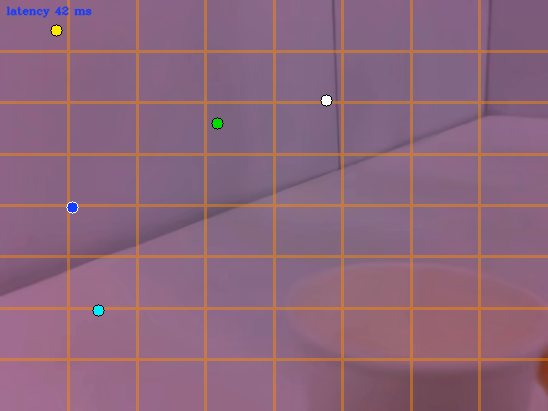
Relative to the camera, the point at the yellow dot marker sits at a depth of 39 centimetres.
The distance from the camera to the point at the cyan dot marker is 35 centimetres.
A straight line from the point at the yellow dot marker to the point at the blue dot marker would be 14 centimetres long.
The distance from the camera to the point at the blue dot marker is 43 centimetres.
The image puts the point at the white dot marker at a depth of 60 centimetres.
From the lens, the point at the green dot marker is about 51 centimetres away.
